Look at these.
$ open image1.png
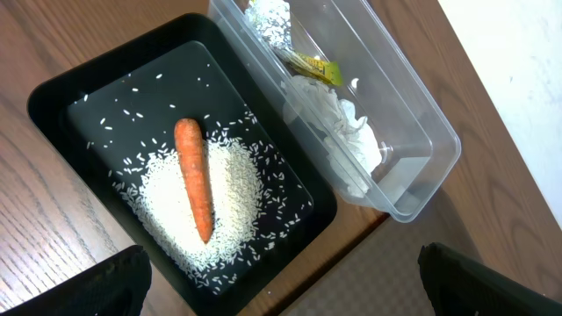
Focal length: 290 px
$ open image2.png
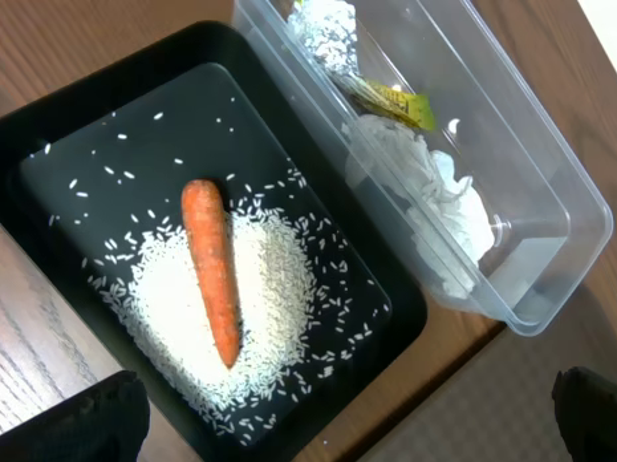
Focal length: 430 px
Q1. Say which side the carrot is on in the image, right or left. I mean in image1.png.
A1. left

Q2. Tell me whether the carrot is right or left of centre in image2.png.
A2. left

